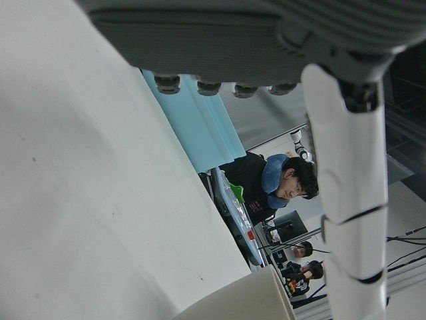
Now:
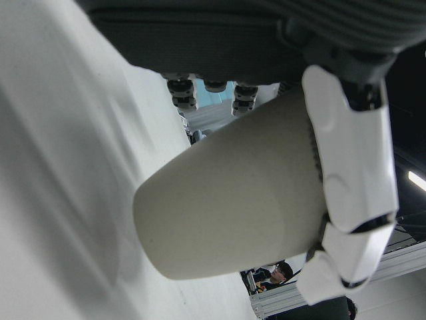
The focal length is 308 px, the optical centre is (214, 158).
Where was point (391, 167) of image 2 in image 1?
on the gripper
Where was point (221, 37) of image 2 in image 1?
on the gripper
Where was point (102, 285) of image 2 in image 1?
out of view
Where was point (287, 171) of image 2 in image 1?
out of view
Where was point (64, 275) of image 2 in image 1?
out of view
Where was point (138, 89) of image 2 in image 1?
[169, 209]
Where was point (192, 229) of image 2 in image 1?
out of view
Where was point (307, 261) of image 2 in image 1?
on the gripper
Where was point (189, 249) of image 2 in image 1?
out of view
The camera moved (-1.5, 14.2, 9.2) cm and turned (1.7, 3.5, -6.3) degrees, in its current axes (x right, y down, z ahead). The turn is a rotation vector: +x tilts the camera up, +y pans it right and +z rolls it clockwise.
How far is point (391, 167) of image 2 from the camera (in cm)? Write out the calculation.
In image 1: it moves with the camera, so can't triangulate
Estimated depth ≈ 7.5 cm
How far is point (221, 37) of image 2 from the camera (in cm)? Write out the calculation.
In image 1: it moves with the camera, so can't triangulate
Estimated depth ≈ 7.7 cm
